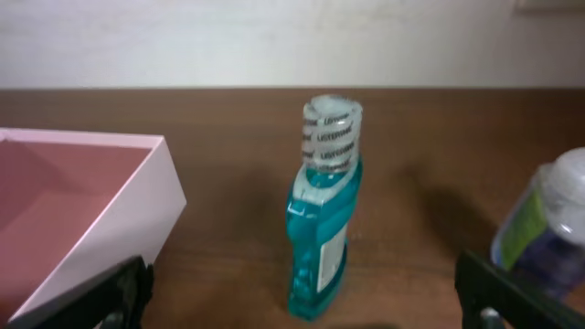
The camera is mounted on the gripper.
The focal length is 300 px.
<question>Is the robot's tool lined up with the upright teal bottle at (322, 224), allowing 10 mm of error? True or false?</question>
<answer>false</answer>
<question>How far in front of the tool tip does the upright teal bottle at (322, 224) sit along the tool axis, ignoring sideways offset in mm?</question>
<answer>67 mm</answer>
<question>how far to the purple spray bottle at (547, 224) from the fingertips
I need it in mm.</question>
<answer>201 mm</answer>
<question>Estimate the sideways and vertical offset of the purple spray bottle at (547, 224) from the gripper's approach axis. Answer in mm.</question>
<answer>172 mm right and 48 mm down</answer>
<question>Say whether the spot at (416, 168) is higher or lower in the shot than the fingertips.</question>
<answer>higher</answer>
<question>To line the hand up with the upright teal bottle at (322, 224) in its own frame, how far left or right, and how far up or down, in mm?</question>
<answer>18 mm right and 30 mm down</answer>
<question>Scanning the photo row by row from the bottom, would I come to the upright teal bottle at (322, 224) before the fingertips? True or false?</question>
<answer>false</answer>
